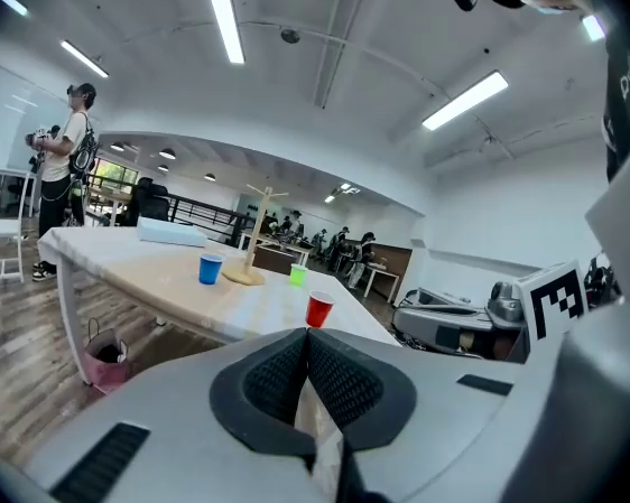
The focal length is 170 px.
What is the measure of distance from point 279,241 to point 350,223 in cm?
353.7

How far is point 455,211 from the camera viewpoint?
2.94 meters

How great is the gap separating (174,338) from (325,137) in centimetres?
377.8

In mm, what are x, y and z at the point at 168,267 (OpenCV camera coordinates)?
(-483, 55, 453)

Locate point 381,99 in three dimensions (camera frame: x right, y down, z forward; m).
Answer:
(1.228, -2.683, 2.307)

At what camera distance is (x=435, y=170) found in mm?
3367

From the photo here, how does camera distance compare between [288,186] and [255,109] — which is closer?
[255,109]

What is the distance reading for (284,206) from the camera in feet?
17.47

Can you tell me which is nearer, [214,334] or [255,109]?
[214,334]

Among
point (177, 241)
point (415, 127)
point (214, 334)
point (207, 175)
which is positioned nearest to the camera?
point (214, 334)

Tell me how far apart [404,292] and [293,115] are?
4.65 m

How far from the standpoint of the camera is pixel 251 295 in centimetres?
50.2

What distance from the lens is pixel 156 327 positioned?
95.5 cm

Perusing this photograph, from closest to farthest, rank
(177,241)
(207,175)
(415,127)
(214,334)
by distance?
(214,334), (177,241), (415,127), (207,175)

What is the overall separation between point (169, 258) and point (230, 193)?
200.12 inches

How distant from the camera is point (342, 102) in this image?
2653 millimetres

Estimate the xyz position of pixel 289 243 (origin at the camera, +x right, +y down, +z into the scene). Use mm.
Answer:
(-440, -137, 2940)

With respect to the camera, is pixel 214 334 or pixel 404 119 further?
pixel 404 119

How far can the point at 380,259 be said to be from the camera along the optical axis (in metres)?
5.16

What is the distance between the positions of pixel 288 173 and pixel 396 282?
4558 mm

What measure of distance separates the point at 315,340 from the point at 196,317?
0.35 m

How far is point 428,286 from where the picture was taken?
3.29 metres

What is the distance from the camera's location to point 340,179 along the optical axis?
3245mm
